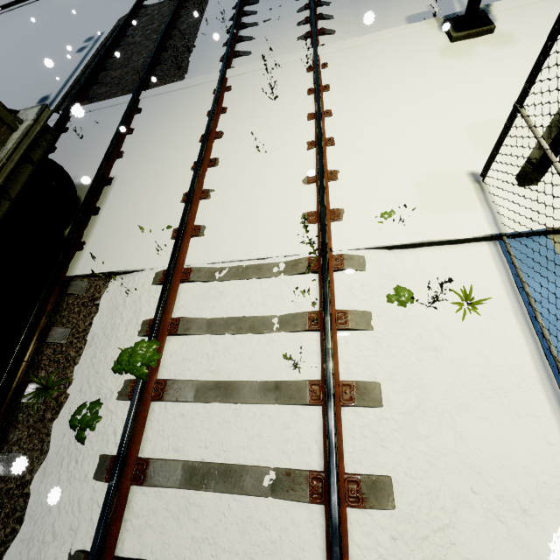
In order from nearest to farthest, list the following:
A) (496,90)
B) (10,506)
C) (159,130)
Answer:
(10,506) → (496,90) → (159,130)

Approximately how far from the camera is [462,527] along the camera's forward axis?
225 centimetres

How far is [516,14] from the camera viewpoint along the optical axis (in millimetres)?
5105

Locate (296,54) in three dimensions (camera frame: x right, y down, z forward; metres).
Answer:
(0.35, -4.94, 6.14)

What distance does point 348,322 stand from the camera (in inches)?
121

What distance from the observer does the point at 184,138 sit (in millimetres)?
5602

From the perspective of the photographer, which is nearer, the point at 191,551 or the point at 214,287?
the point at 191,551

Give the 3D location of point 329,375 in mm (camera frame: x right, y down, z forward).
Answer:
(474, 919, 2686)

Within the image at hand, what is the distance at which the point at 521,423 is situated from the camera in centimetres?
249

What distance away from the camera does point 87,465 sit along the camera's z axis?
9.98ft

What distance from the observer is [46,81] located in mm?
9789

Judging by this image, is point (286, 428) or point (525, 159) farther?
point (525, 159)

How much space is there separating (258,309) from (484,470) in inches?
103

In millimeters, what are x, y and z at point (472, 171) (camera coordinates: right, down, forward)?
(2521, -1430, 3676)

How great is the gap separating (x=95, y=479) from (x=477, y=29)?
8.73m

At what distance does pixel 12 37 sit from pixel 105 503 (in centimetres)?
2167

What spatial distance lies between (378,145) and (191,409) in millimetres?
4450

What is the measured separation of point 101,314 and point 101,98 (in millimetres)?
6859

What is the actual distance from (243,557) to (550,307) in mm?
3743

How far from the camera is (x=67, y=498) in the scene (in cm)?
294

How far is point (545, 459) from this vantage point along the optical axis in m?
2.33

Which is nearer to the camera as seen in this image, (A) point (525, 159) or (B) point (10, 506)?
(B) point (10, 506)

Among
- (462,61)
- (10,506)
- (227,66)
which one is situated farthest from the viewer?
(227,66)
